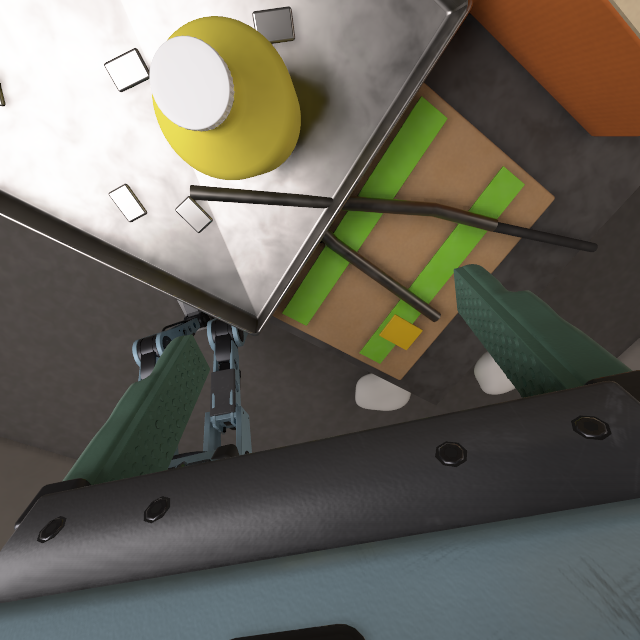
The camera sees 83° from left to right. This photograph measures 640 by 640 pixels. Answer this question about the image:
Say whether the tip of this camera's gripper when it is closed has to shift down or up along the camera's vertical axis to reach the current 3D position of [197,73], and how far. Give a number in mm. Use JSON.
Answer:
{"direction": "up", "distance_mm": 202}

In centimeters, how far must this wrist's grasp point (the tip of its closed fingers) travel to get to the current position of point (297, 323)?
61.7

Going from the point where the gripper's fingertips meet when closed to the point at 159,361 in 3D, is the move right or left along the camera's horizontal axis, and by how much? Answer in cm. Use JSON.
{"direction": "left", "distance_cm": 6.4}

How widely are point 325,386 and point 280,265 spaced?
1172 mm

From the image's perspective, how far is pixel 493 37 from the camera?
0.581 metres

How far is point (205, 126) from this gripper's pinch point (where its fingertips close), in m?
0.249

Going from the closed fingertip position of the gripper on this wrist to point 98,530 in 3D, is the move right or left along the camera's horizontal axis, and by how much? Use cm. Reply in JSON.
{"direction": "left", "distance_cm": 3.9}

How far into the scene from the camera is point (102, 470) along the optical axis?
0.309 ft

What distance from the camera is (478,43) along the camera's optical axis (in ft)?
1.910

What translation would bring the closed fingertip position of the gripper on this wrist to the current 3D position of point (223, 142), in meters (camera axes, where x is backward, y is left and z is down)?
(-0.219, 0.101, -0.185)

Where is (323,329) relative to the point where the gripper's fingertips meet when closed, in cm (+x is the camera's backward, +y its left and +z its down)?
(-62.8, -0.6, 2.0)

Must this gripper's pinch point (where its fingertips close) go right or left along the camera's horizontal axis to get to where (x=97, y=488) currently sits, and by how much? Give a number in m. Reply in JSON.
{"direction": "left", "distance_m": 0.045}

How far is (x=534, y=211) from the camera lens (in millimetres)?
707

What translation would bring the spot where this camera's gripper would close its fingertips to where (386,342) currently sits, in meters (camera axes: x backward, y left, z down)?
(-0.650, -0.148, 0.049)

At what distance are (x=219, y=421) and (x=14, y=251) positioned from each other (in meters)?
1.111

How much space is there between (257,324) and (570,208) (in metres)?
0.672

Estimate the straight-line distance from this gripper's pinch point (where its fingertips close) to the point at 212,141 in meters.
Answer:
0.306

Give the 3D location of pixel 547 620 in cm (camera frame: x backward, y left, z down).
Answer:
(-3.6, -2.3, 3.0)

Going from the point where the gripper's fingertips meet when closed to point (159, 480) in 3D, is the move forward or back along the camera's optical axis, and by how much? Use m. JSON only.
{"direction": "back", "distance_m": 0.085}

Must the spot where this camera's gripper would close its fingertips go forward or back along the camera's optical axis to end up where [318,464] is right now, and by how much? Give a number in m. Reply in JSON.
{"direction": "back", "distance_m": 0.092}
